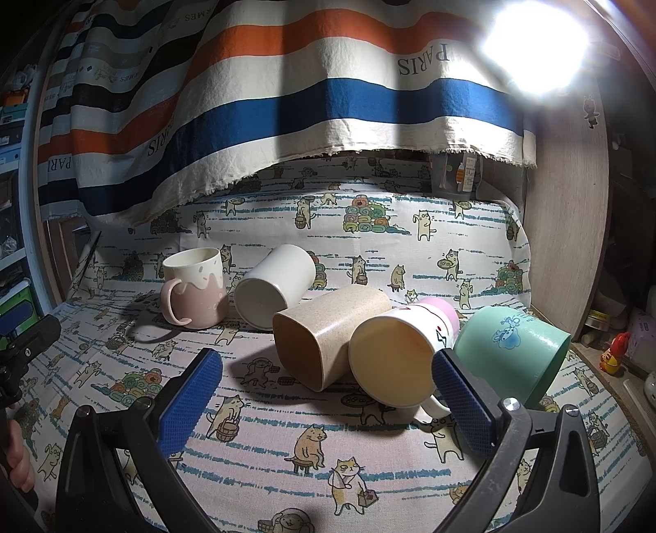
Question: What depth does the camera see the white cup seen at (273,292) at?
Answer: 275 mm.

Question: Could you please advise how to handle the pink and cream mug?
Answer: Grip it gently and keep it upright.

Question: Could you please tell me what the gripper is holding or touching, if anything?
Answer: The gripper is not holding anything.

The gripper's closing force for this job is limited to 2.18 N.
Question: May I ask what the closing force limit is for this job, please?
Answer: 2.18 N

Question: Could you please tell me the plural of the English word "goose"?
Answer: Geese

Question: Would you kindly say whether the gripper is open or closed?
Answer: It is open.

